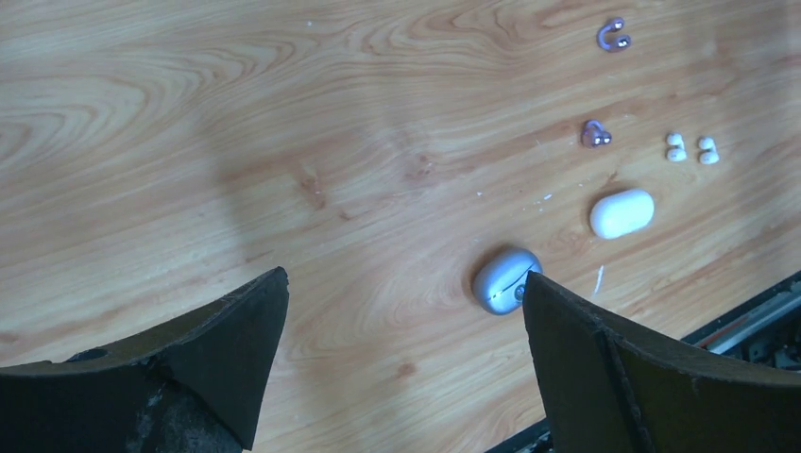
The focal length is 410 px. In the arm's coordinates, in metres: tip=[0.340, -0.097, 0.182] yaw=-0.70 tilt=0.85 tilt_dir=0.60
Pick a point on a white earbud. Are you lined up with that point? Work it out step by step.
White earbud: pixel (676, 153)
Going straight down, the gripper lands at: (337, 233)
Gap right in the picture ≈ 0.334 m
Gap up in the picture ≈ 0.076 m
Picture right, in the arm's axes = (cos(yaw), sin(yaw)) = (cos(-0.70), sin(-0.70)) = (0.765, -0.644)
Picture up, in the arm's axes = (-sin(yaw), cos(yaw)) = (0.644, 0.765)
Move = gap right × picture right + gap up × picture up = 0.334 × (0.765, -0.644) + 0.076 × (0.644, 0.765) = (0.304, -0.157) m
Target = tip + move = (0.340, -0.097) + (0.304, -0.157) = (0.644, -0.254) m
Length of the move = √(0.304² + (-0.157)²) = 0.342 m
Lined up (within 0.02 m)? 0.342 ≥ 0.02, so no
